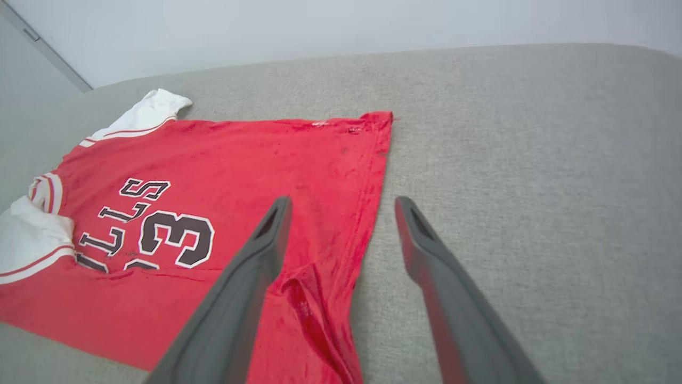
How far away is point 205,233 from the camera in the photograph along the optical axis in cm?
23.1

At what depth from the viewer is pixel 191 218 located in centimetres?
24.3

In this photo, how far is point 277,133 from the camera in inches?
11.43

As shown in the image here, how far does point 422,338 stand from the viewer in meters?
0.162

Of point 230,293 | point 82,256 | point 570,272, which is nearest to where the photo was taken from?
point 230,293

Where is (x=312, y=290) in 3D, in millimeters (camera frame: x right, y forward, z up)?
(-18, 173, -68)

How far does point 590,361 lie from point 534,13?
0.548 m

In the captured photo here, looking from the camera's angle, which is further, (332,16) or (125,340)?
(332,16)

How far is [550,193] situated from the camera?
0.198 m

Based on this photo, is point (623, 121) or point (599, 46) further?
point (599, 46)

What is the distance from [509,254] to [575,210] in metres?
0.065

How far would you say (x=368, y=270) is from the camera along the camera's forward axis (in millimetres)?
189

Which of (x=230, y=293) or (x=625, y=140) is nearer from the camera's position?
(x=230, y=293)

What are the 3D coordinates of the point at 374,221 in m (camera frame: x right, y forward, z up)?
(0.029, 0.208, -0.027)

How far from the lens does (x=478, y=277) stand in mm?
174

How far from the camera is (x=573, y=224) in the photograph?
18.2cm

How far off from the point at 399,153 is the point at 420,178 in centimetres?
3.5

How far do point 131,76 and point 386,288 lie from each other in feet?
3.179

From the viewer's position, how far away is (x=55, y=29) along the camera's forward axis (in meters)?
0.674

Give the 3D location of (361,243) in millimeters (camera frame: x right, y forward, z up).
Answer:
(17, 196, -42)

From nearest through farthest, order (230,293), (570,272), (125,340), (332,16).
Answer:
(230,293), (570,272), (125,340), (332,16)

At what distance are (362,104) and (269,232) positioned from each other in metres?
0.247

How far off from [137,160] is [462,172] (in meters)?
0.368
